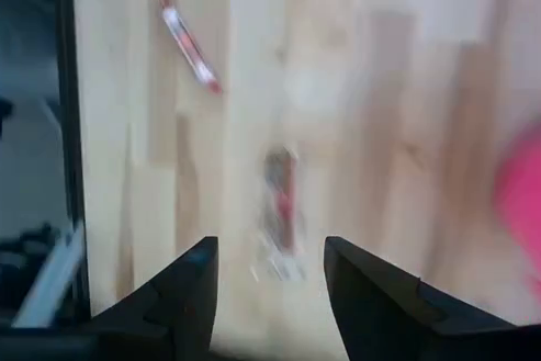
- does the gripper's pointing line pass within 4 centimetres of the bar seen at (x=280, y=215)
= no
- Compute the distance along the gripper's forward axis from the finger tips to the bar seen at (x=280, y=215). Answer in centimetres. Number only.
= 18.0
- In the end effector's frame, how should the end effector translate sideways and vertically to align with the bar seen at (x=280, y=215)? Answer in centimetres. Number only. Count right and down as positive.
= 1.8, 6.6
